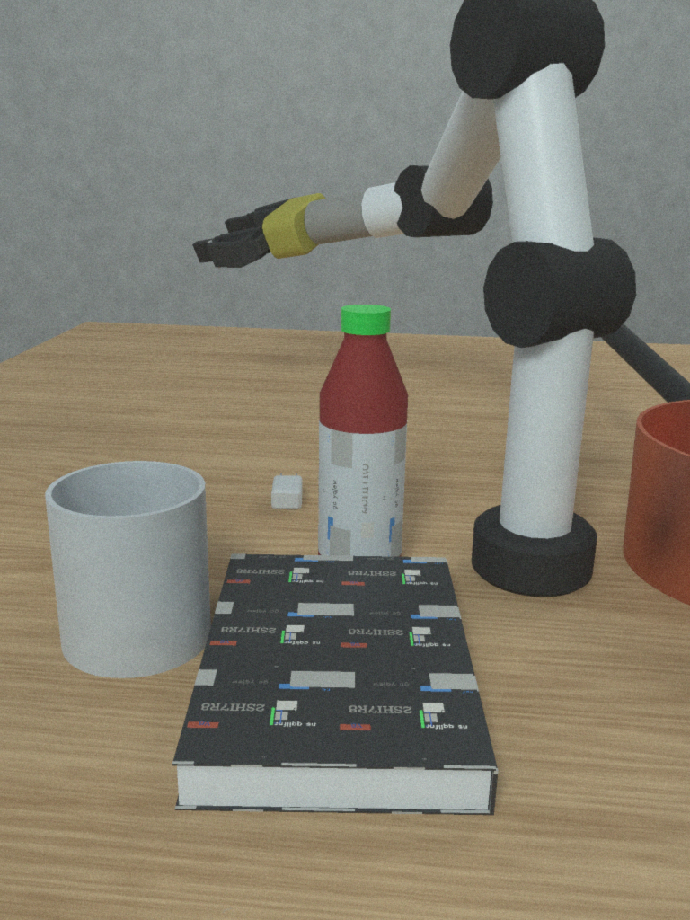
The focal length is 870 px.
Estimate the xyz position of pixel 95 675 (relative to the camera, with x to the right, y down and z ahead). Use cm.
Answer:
(-13.2, 11.4, 46.0)

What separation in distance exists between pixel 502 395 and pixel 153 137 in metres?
2.883

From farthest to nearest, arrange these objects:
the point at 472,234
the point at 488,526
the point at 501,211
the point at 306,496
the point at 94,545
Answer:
the point at 501,211
the point at 472,234
the point at 306,496
the point at 488,526
the point at 94,545

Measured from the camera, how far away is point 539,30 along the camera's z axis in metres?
0.475

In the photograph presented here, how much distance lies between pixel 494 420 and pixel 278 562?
1.427ft

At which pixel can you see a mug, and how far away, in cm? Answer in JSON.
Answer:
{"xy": [130, 567], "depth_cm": 43.7}

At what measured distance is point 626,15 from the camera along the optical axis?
342.0 cm

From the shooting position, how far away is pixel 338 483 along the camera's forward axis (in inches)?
21.10

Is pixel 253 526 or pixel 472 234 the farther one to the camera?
pixel 472 234

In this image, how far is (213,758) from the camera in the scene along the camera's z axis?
14.29 inches

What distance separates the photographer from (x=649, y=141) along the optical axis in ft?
11.775

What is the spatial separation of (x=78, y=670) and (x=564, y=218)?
1.204 ft

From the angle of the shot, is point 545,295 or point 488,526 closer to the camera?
point 545,295

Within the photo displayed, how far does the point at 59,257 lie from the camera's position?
357.0 cm

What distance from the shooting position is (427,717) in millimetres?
392

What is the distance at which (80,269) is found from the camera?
359.2cm

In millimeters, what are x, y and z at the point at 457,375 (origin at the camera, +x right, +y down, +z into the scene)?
(141, -106, 1085)

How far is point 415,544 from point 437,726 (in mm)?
240

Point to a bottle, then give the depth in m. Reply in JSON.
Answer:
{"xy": [362, 441], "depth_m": 0.522}
